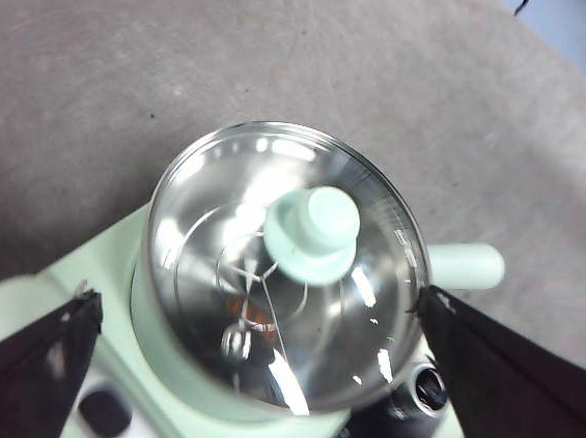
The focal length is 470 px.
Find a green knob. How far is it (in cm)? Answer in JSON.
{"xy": [315, 234], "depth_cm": 21.1}
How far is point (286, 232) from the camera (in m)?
0.223
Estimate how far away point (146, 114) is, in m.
0.429
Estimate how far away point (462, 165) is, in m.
0.531
